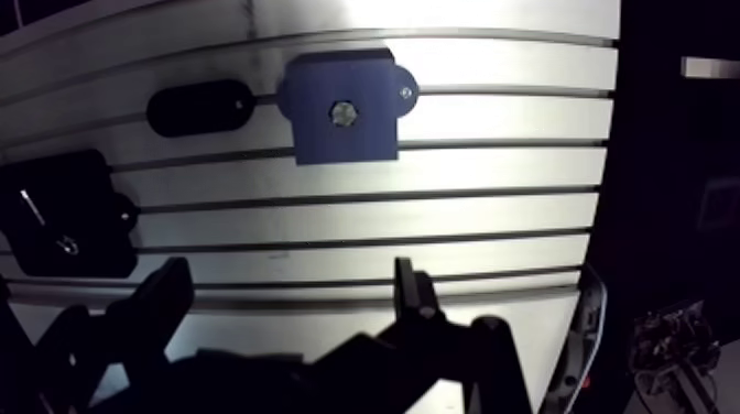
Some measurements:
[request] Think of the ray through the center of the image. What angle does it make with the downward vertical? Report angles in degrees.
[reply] 28
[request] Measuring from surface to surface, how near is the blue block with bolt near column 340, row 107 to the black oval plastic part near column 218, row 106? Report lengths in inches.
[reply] 0.9
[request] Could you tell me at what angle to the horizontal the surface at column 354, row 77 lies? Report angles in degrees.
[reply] 1
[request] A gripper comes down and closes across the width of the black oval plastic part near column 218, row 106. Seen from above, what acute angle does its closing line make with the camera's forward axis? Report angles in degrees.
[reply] 2
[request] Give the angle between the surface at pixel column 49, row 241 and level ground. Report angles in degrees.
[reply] 3
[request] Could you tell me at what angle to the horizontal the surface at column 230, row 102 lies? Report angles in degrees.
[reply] 9
